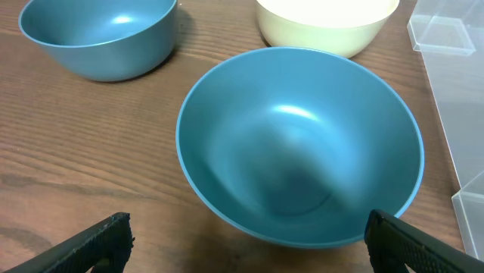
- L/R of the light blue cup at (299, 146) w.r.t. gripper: right
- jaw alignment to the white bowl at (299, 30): right: 6 centimetres, then up: 6 centimetres
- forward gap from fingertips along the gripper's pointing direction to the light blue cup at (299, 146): 13 centimetres
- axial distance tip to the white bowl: 20 centimetres
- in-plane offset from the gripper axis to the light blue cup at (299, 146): right: 5 centimetres, then down: 4 centimetres
